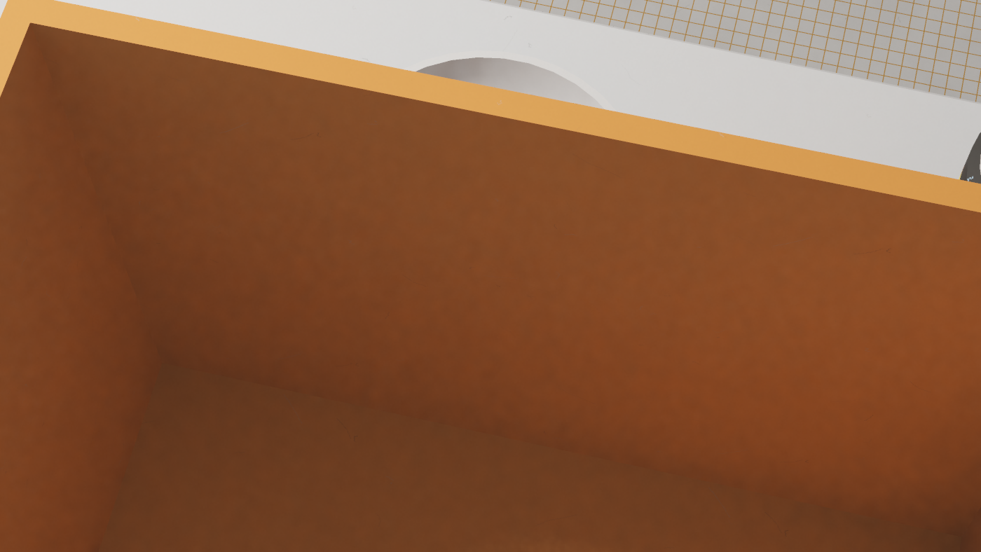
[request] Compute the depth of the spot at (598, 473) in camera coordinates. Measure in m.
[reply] About 0.679 metres
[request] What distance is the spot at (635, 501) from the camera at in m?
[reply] About 0.675 metres
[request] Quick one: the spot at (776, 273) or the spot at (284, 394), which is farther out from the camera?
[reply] The spot at (284, 394)
